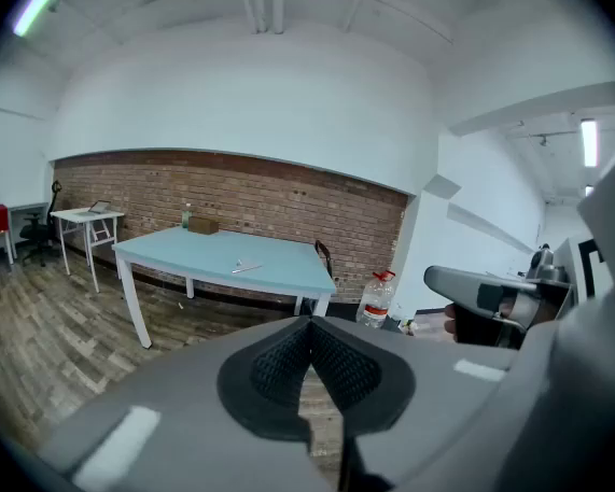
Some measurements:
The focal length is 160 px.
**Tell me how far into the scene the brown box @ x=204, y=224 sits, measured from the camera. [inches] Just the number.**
42.1

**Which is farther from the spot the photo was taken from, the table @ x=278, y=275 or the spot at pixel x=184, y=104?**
spot at pixel x=184, y=104

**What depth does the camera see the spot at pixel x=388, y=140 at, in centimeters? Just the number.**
116.6

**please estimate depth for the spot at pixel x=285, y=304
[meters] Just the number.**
1.618

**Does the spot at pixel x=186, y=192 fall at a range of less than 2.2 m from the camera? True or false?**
true

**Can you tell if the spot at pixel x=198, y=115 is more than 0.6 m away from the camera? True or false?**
true

